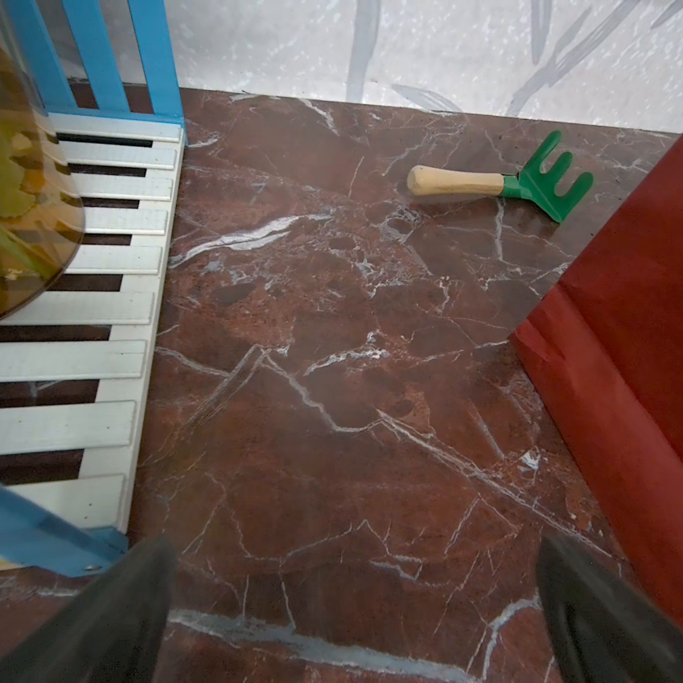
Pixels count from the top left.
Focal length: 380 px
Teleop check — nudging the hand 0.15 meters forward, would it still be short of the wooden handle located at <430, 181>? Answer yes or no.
Yes
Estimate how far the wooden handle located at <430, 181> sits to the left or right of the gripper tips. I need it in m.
0.062 meters to the right
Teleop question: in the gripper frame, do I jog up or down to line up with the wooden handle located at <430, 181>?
Up
